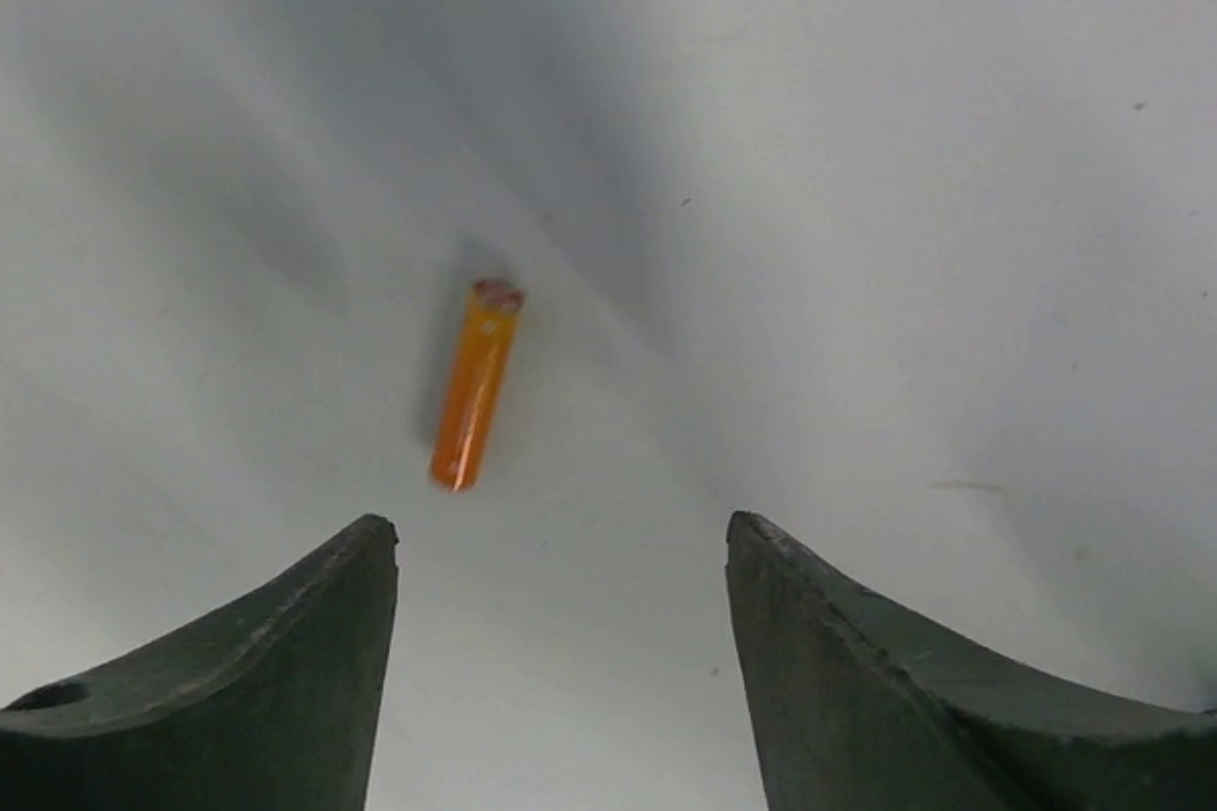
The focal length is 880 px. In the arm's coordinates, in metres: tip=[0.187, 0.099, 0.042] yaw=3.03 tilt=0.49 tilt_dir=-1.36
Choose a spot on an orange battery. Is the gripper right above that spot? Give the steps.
Orange battery: at (495, 297)
Where the gripper would land: (590, 454)
Gap right in the picture ≈ -0.017 m
Gap up in the picture ≈ 0.033 m
Picture right, in the arm's axes = (cos(yaw), sin(yaw)) = (cos(3.03), sin(3.03)) = (-0.994, 0.111)
Picture up, in the arm's axes = (-sin(yaw), cos(yaw)) = (-0.111, -0.994)
Move = gap right × picture right + gap up × picture up = -0.017 × (-0.994, 0.111) + 0.033 × (-0.111, -0.994) = (0.013, -0.035) m
Target = tip + move = (0.187, 0.099) + (0.013, -0.035) = (0.200, 0.064) m
Length of the move = √(0.013² + (-0.035)²) = 0.037 m
Lined up (within 0.02 m)? 0.037 ≥ 0.02, so no
